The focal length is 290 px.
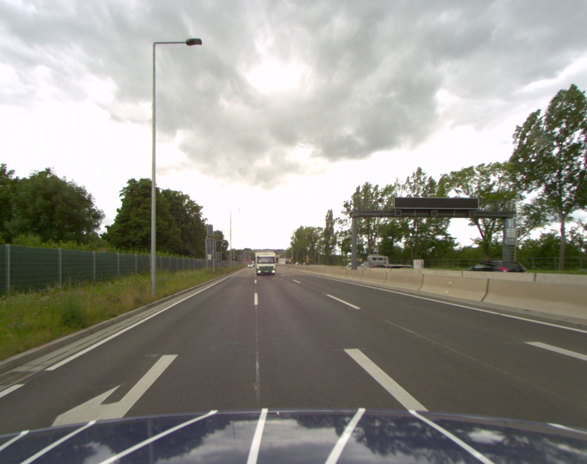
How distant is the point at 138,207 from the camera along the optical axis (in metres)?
37.0

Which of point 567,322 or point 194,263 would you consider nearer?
point 567,322

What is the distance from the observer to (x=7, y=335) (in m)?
4.91

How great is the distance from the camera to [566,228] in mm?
30975

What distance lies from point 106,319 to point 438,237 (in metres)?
55.0

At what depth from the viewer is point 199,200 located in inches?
2144

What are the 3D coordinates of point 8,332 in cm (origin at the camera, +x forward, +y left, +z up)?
(501, 573, -199)

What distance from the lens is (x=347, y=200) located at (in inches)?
2926

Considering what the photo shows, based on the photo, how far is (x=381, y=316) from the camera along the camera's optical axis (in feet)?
29.2

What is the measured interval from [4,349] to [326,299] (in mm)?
10477

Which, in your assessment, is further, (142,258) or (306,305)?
(142,258)

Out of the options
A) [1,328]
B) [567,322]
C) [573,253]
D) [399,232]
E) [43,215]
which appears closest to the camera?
[1,328]

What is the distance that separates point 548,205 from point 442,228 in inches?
549

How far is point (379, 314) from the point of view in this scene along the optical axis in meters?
9.07

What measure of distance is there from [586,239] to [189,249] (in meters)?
48.7

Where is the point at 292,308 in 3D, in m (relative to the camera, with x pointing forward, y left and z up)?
(10.61, 0.10, -2.88)

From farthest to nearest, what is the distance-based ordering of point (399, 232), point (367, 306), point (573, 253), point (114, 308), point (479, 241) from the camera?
1. point (399, 232)
2. point (479, 241)
3. point (573, 253)
4. point (367, 306)
5. point (114, 308)

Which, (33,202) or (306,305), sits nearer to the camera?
(306,305)

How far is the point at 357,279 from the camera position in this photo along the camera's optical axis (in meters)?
20.7

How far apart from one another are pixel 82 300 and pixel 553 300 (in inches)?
500

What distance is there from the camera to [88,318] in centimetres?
694

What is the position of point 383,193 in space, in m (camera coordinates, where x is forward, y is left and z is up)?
(69.73, -20.03, 8.37)

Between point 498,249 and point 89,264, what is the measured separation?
1770 inches
